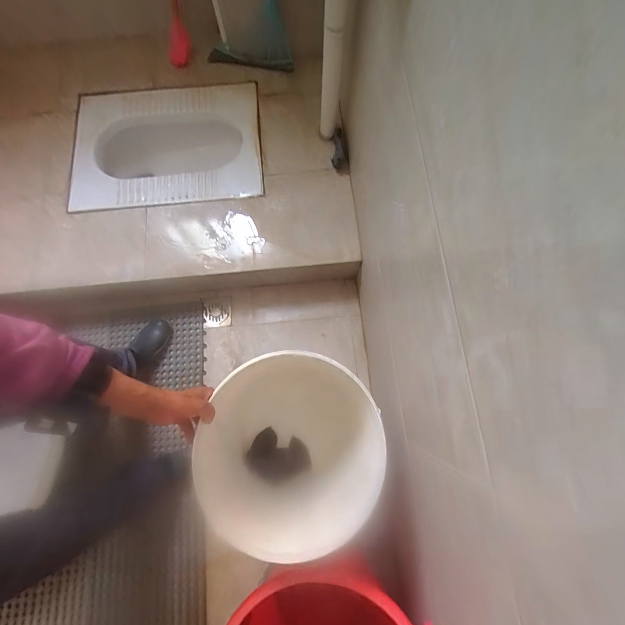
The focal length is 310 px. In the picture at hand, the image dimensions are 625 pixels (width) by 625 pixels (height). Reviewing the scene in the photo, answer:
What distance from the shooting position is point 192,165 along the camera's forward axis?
3.039 feet

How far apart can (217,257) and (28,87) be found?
83.9 centimetres

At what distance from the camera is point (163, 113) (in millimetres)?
914

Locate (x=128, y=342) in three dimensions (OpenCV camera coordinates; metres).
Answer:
(-0.551, 0.090, 0.917)

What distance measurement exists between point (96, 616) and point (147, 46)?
1.615m

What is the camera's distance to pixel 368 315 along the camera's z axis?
80.6cm

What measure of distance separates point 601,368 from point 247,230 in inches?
31.49

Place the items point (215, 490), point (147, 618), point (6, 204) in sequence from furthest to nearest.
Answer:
point (6, 204) > point (147, 618) > point (215, 490)

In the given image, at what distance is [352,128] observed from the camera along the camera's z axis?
0.819 m

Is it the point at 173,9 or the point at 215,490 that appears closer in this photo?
the point at 215,490

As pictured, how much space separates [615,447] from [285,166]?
87.7 centimetres

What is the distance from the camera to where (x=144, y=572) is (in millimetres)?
829

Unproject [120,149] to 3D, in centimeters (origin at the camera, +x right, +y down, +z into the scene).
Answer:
(-59.1, -50.1, 94.2)

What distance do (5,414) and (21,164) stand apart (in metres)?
0.957

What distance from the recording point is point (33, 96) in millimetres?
948

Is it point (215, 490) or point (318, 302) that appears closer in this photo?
point (215, 490)

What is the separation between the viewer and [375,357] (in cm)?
76.3

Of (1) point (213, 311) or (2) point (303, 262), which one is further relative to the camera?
(1) point (213, 311)

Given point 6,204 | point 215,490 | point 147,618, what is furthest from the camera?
point 6,204

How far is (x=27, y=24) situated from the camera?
0.932m

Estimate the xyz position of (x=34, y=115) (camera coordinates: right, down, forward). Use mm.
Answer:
(-858, -610, 945)

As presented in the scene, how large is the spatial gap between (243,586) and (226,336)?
663 mm

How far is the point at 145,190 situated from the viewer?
2.861 ft
